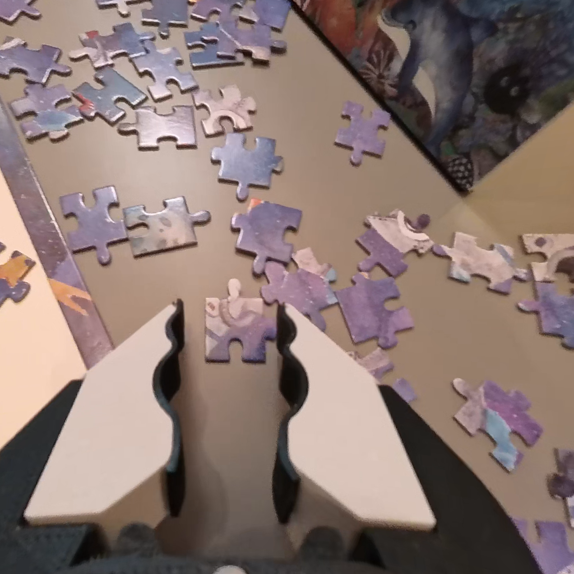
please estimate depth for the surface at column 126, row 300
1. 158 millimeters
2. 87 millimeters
1
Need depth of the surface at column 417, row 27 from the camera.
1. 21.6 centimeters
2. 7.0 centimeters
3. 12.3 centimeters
1
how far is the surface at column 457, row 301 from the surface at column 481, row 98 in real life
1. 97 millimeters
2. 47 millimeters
1
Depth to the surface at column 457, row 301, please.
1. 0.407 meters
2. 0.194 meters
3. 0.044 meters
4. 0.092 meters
2
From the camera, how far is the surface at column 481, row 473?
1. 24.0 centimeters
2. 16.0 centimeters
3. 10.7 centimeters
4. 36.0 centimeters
2
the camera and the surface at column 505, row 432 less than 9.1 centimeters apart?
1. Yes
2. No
2
